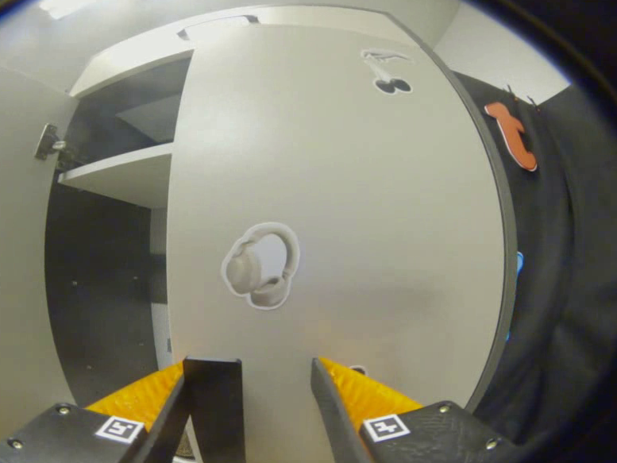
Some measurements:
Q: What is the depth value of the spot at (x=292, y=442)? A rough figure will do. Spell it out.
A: one hundred twenty-seven millimetres
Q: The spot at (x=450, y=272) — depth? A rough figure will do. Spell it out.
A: one hundred sixty millimetres
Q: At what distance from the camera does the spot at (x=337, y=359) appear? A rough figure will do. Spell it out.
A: one hundred forty-two millimetres
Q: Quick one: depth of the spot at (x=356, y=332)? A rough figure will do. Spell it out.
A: one hundred forty-six millimetres
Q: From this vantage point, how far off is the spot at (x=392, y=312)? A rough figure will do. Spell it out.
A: one hundred fifty-one millimetres
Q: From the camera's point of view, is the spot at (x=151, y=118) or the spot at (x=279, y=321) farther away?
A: the spot at (x=151, y=118)
